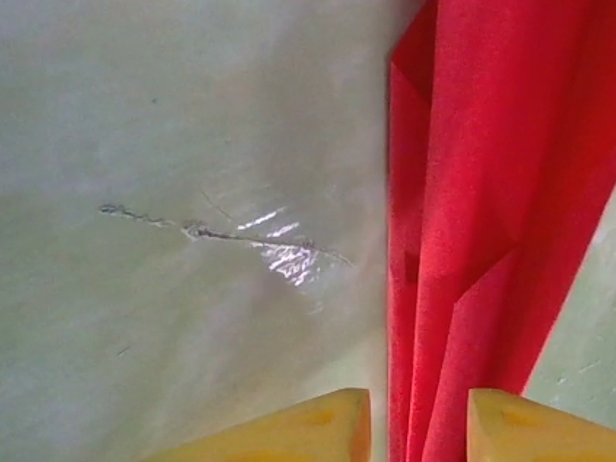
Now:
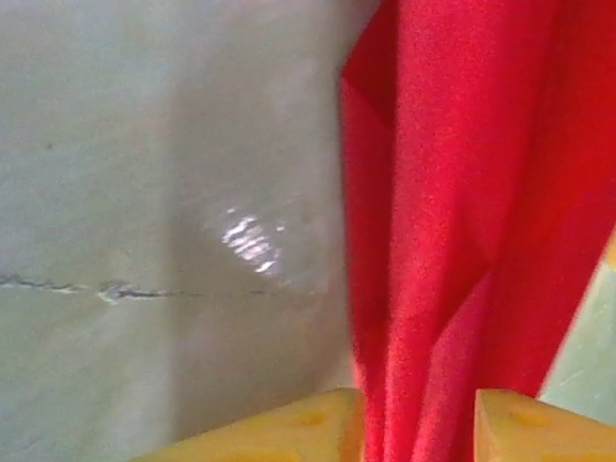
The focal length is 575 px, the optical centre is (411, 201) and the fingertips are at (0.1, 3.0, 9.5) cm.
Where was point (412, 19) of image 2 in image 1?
[455, 12]
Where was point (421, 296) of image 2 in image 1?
[446, 265]
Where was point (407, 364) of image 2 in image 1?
[432, 331]
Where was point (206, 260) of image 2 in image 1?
[269, 212]
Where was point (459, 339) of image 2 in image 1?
[480, 311]
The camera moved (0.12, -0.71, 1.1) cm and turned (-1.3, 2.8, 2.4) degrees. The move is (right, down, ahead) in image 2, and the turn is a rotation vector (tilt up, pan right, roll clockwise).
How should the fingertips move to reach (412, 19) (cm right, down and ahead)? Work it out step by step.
In image 1: (455, 12)
Lens distortion: small
Corrected for the turn = (455, 12) rotated by (1.3, -2.8, -2.4) degrees = (419, -3)
Parallax in y = -3 − 19 = -22 px
Pixels from centre = -3 − 201 = -204 px
Depth = (focal length × move down − pixels from centre × move ahead) / parallax = (575 × (-0.71) − (-204) × 1.1) / (-22) = (-408.25 − (-224.4)) / (-22) = -183.85 / (-22) = 8.4 cm
Right of the camera = (x − centre x) × depth / focal length = (412 − 411) × 8.4 / 575 = 0.0 cm
Down from the camera = (y − centre y) × depth / focal length = (19 − 201) × 8.4 / 575 = -2.7 cm
Offset = (right, down, depth) − fingertips = (0.0, -2.7, 8.4) − (0.1, 3.0, 9.5) = (-0.1, -5.7, -1.1) cm
Between the fingers? no
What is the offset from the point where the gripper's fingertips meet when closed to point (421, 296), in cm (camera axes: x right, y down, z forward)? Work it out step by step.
In image 1: (446, 265)
Lens distortion: small
Corrected for the turn = (446, 265) rotated by (1.3, -2.8, -2.4) degrees = (420, 251)
Parallax in y = 251 − 296 = -45 px
Pixels from centre = 251 − 201 = 50 px
Depth = (focal length × move down − pixels from centre × move ahead) / parallax = (575 × (-0.71) − 50 × 1.1) / (-45) = (-408.25 − 55) / (-45) = -463.25 / (-45) = 10.3 cm
Right of the camera = (x − centre x) × depth / focal length = (421 − 411) × 10.3 / 575 = 0.2 cm
Down from the camera = (y − centre y) × depth / focal length = (296 − 201) × 10.3 / 575 = 1.7 cm
Offset = (right, down, depth) − fingertips = (0.2, 1.7, 10.3) − (0.1, 3.0, 9.5) = (0.1, -1.3, 0.8) cm
Between the fingers? maybe
